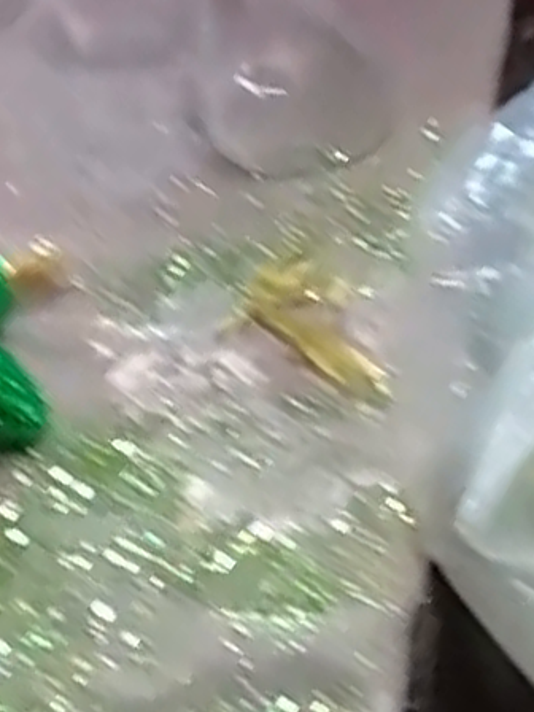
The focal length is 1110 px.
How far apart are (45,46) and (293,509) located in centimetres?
38.9

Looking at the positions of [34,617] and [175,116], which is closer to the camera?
[34,617]

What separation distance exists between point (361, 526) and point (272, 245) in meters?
0.181

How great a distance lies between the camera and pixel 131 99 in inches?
27.57

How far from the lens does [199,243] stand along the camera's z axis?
629 millimetres

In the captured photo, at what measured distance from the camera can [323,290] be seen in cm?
58.5

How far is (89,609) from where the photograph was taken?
0.507 m

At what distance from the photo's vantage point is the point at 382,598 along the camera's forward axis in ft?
1.635

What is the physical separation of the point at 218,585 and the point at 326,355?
126 mm

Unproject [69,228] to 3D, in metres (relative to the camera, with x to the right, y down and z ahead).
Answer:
(-0.114, -0.075, 0.651)

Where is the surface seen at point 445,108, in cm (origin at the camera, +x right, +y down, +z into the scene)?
(11.9, -16.5, 72.3)

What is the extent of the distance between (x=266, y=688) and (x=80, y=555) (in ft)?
0.349

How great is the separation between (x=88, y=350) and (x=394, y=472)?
17.5cm

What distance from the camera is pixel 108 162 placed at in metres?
0.671

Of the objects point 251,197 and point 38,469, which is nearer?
point 38,469

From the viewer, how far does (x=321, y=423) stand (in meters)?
0.550

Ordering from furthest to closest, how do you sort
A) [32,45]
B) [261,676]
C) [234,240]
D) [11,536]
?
1. [32,45]
2. [234,240]
3. [11,536]
4. [261,676]

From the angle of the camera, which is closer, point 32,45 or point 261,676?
point 261,676

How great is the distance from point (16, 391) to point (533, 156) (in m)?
0.283

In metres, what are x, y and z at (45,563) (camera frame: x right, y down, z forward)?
(-0.099, 0.092, 0.522)

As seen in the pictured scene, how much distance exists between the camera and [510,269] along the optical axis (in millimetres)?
503

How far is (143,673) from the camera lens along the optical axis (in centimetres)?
48.6

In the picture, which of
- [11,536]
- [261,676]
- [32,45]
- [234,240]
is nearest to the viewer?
[261,676]
